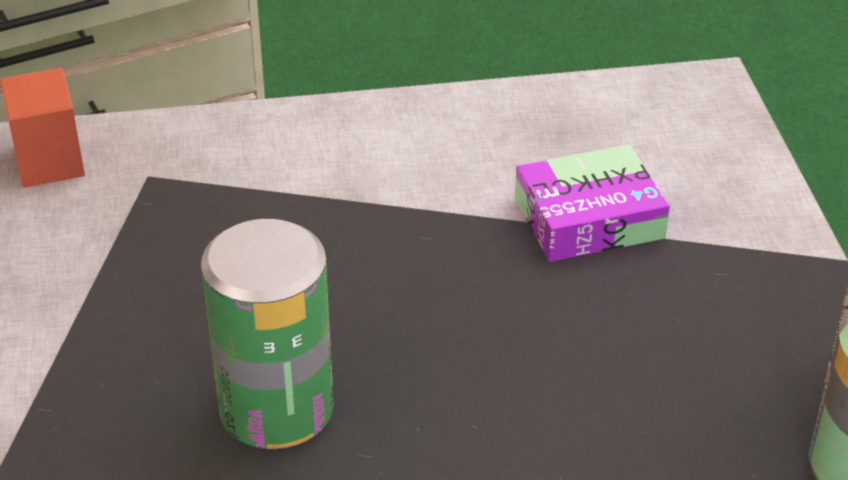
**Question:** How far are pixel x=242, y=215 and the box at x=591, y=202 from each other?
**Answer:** 23.1 cm

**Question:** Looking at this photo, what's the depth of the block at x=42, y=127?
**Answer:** 104.5 cm

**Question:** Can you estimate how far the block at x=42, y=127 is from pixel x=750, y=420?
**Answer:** 49.5 cm

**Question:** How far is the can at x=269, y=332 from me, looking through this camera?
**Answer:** 82.9 cm

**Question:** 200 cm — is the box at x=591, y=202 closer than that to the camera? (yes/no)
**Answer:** yes

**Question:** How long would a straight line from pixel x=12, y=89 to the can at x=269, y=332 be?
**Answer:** 33.6 cm

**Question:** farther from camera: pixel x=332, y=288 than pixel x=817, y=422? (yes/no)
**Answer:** yes

